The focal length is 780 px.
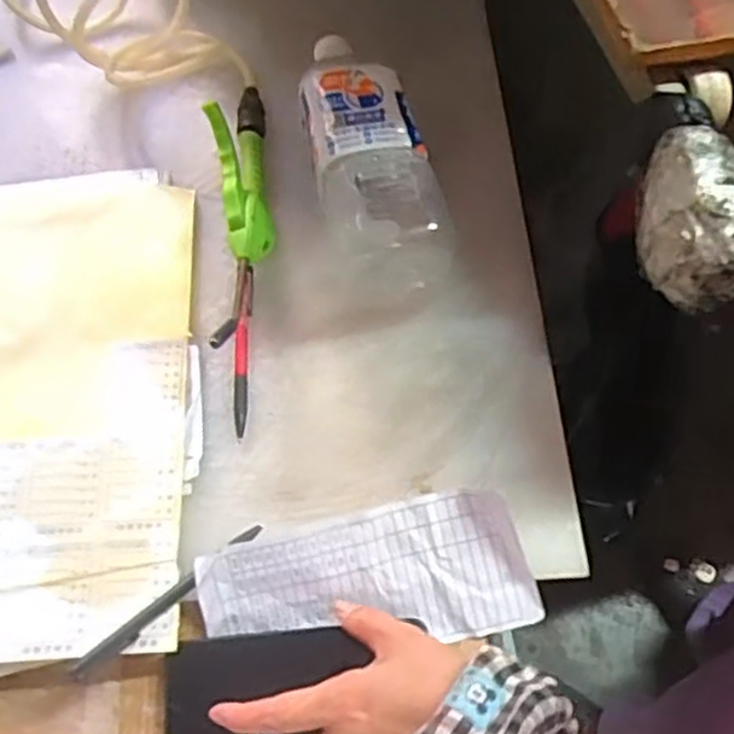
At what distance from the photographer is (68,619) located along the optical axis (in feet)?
1.522

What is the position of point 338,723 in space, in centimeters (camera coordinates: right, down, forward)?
(-1.5, 18.7, 41.0)

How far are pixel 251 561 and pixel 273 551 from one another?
0.015 metres

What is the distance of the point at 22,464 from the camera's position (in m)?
0.507

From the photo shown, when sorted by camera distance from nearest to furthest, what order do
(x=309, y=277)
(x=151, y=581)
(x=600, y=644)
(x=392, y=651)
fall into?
(x=392, y=651) → (x=151, y=581) → (x=309, y=277) → (x=600, y=644)

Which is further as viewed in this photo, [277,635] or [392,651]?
[277,635]

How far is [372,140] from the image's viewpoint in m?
0.546

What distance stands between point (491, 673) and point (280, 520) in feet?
0.575

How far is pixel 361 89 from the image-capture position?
560mm

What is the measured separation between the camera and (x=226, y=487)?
20.35 inches

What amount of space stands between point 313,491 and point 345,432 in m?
0.047

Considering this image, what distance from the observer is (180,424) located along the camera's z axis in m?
0.522

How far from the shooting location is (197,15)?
67.4 cm

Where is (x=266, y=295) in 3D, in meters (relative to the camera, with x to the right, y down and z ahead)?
(-0.075, -0.053, 0.582)

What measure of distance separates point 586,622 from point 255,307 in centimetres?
83.4

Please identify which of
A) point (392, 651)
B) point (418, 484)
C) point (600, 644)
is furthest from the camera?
point (600, 644)

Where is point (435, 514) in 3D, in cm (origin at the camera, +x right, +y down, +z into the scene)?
(4.3, 9.3, 49.4)

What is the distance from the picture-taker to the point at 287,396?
1.789 ft

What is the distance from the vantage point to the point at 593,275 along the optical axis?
542mm

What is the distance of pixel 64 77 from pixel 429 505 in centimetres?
48.0

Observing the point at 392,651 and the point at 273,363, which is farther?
the point at 273,363

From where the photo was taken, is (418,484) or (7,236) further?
(7,236)
